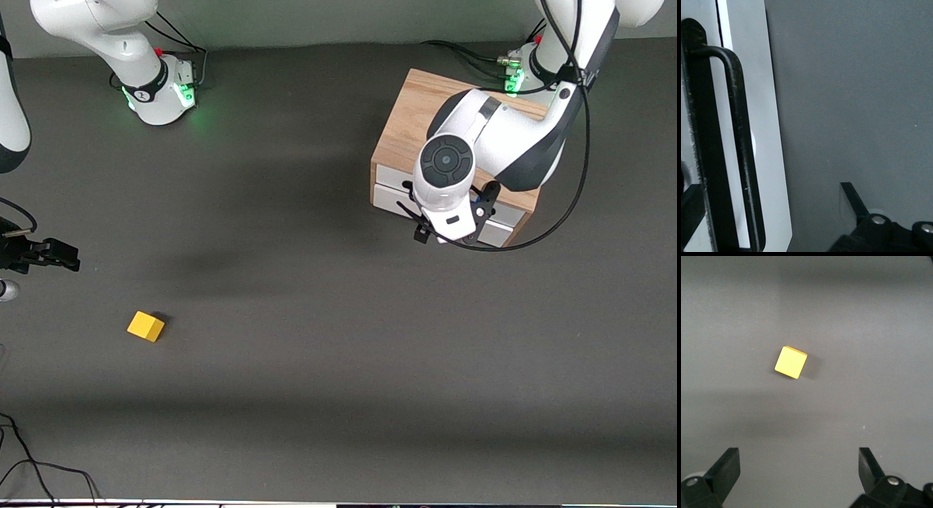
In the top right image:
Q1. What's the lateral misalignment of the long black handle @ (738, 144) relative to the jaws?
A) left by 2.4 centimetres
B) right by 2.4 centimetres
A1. A

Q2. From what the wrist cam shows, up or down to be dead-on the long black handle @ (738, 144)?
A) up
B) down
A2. A

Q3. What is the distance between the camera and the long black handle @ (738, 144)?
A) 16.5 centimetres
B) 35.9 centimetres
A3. A

